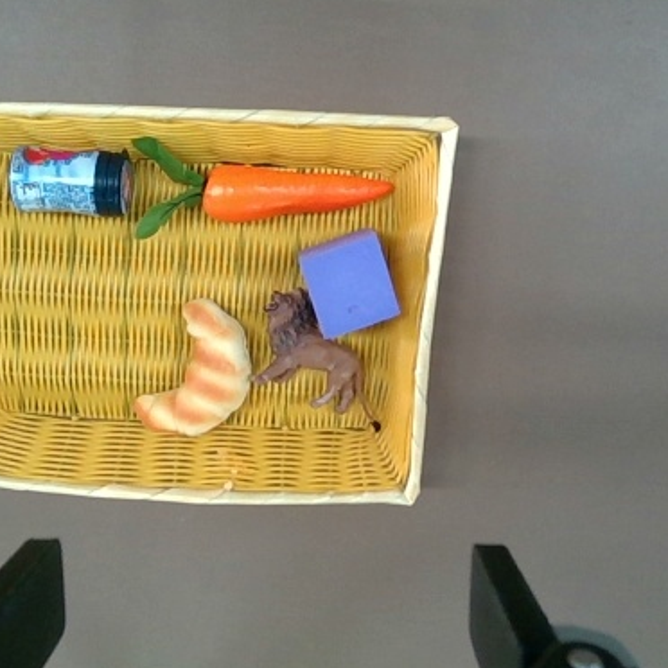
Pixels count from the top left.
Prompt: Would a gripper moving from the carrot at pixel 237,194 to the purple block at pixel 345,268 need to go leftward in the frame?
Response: no

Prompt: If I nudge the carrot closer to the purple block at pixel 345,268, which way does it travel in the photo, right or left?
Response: right

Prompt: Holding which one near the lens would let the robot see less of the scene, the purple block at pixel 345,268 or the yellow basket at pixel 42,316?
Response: the yellow basket

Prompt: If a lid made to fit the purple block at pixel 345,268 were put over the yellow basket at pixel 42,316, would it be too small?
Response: yes

